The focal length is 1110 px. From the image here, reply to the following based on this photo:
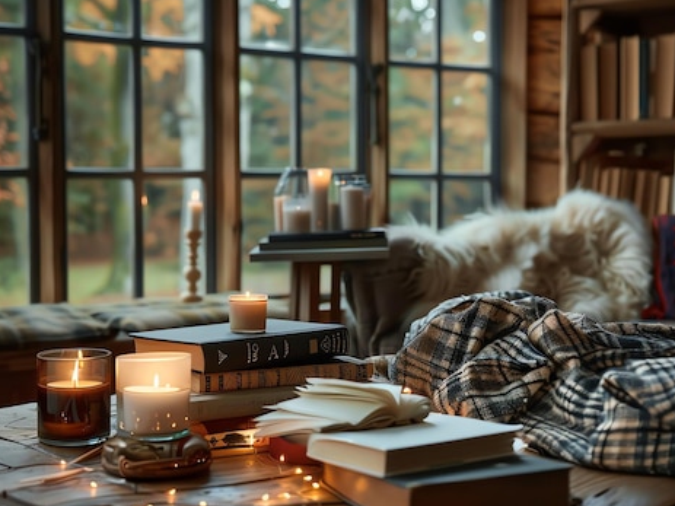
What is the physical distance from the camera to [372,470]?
117 cm

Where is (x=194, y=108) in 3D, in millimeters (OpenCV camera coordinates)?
(-454, -459, 3551)

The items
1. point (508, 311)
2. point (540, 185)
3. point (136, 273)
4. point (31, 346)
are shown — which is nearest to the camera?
point (508, 311)

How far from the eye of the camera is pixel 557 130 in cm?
408

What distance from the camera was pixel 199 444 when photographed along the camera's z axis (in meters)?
1.31

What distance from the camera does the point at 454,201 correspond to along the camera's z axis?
4.06m

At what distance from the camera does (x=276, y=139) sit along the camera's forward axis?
145 inches

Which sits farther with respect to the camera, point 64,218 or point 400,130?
point 400,130

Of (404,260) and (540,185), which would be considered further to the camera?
(540,185)

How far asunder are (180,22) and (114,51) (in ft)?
0.81

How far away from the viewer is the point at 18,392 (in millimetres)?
2874

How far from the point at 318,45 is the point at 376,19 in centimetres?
24

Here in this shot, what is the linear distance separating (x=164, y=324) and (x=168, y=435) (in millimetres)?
1784

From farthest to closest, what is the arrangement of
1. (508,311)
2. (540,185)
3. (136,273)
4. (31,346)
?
1. (540,185)
2. (136,273)
3. (31,346)
4. (508,311)

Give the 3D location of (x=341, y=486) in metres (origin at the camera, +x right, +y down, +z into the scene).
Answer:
(0.00, 0.26, 1.23)

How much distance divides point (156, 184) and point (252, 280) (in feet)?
1.53

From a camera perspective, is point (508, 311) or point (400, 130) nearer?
point (508, 311)

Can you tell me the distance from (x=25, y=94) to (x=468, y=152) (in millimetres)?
1627

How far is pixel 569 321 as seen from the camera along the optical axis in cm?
150

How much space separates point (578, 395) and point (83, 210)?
2.26 meters

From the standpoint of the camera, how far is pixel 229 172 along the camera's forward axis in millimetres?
3556

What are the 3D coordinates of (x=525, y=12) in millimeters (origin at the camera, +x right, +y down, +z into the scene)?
(688, -881, 4037)

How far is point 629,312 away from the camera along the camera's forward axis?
10.4ft
